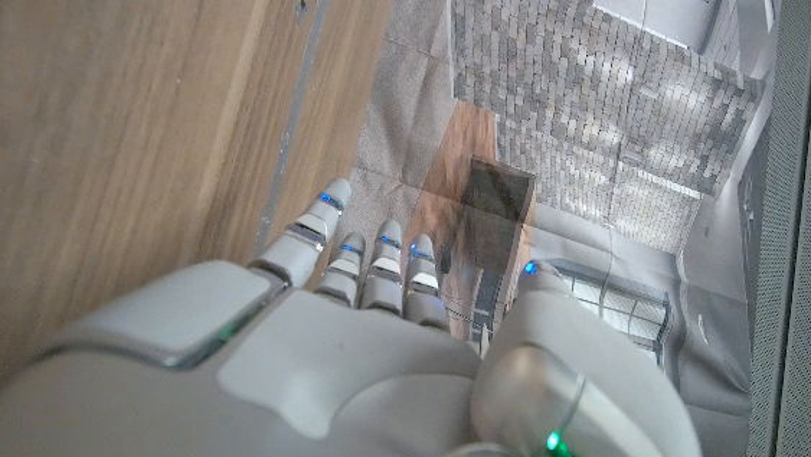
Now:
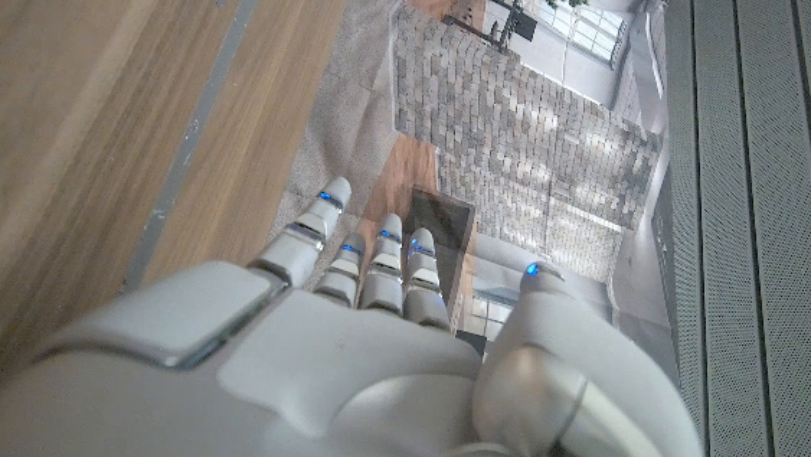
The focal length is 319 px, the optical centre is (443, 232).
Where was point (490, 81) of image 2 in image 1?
[556, 31]
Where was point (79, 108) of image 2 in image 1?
[213, 158]
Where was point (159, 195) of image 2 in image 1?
[265, 205]
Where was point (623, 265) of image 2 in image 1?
[697, 236]
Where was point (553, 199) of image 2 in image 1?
[622, 164]
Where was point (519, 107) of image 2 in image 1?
[588, 59]
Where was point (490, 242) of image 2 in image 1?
[550, 213]
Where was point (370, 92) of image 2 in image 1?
[428, 58]
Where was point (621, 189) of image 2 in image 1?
[704, 149]
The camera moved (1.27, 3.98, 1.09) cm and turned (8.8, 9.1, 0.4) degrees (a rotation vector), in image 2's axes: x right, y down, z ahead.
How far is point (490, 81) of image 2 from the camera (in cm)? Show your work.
Same point in image 1: (556, 31)
Lens distortion: small, but non-square pixels can throw off triangulation
Estimated depth: about 69.6 cm
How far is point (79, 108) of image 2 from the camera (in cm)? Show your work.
Same point in image 1: (213, 158)
Lens distortion: small, but non-square pixels can throw off triangulation
Estimated depth: about 14.2 cm
